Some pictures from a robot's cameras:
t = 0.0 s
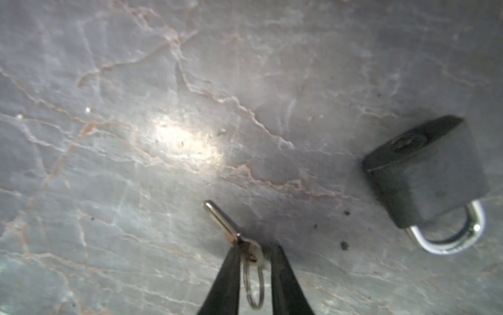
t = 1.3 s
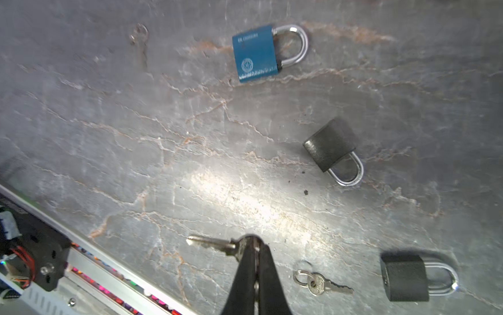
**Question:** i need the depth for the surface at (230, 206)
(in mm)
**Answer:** 195

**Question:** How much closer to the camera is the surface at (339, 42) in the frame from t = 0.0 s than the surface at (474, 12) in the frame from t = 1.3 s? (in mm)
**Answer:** 68

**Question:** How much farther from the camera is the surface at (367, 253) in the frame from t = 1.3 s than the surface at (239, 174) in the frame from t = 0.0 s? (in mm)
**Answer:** 85

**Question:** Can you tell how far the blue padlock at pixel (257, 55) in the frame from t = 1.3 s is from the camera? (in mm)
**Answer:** 156

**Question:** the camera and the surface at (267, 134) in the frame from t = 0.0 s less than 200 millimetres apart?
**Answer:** Yep.

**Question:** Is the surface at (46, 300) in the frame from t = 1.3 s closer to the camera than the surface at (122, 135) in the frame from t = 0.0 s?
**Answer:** Nope.

